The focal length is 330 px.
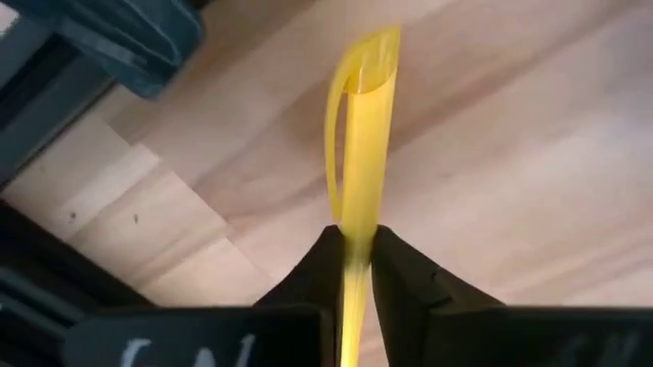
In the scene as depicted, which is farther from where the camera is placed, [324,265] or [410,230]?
[410,230]

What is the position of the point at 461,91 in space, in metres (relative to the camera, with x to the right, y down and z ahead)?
(0.040, -0.029, 0.100)

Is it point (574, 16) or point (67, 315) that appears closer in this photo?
point (574, 16)

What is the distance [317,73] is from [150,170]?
66mm

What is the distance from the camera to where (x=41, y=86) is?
3.19 inches

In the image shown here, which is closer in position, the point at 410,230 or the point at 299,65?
the point at 299,65

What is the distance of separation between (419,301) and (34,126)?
105 millimetres

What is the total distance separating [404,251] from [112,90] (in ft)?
0.32

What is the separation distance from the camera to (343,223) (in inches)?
3.91

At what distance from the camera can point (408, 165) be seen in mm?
114

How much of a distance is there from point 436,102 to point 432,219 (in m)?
0.05

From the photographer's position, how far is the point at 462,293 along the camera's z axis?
0.208 ft

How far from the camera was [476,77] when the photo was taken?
0.10 meters

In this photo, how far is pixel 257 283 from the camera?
143 mm

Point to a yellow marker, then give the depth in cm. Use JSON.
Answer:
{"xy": [365, 143], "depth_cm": 9.0}

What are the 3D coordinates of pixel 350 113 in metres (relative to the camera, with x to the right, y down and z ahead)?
(0.006, -0.020, 0.090)

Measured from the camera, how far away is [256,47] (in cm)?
9.3

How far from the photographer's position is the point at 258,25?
9.0 centimetres
